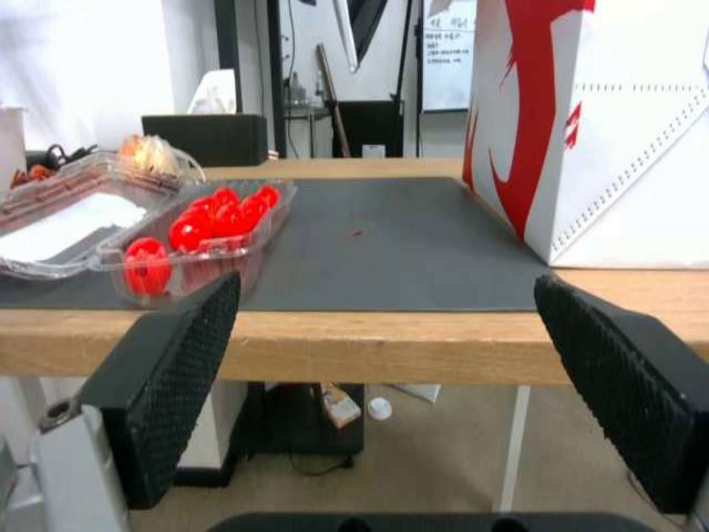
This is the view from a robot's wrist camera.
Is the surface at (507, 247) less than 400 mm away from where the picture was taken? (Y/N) Y
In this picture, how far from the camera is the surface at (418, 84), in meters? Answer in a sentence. The surface at (418, 84) sits 2.430 m from the camera.
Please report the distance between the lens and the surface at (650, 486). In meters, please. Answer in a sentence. From the viewpoint of this photo, the surface at (650, 486) is 0.077 m away.
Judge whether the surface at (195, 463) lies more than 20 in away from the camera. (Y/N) Y
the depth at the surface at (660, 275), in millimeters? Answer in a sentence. Relative to the camera, the surface at (660, 275) sits at a depth of 248 mm.
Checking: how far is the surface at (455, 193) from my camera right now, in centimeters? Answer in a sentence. The z-distance from the camera to the surface at (455, 193) is 47.4 cm.
